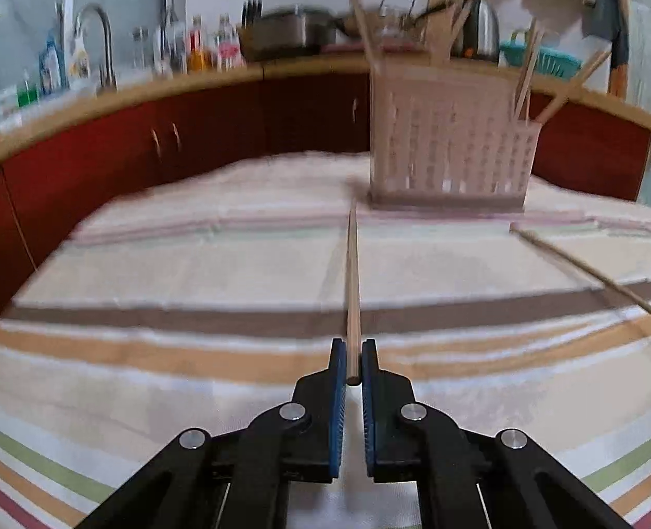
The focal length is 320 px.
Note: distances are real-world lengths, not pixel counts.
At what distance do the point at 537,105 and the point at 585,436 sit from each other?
70.3 centimetres

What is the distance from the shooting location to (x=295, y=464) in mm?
62

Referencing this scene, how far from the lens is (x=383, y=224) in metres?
0.301

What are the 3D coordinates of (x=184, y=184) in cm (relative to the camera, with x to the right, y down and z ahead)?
(-23.1, -12.9, 47.4)

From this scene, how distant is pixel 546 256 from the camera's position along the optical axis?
0.795ft

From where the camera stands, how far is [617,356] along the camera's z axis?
0.141m

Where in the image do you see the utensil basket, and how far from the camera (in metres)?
(451, 154), 0.283 metres

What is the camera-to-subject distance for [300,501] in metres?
0.107

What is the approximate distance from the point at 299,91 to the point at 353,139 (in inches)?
8.84

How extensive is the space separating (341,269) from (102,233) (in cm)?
31.3

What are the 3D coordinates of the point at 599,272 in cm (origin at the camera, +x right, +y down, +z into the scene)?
(25.1, 0.6, 21.7)

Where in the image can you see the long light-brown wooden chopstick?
(353, 289)

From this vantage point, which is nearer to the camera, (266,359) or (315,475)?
(315,475)

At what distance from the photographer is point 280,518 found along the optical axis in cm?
4.5

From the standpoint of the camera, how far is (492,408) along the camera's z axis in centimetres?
13.5

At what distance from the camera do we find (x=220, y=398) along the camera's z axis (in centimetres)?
15.3

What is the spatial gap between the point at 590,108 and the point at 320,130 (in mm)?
723

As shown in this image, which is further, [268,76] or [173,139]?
[268,76]
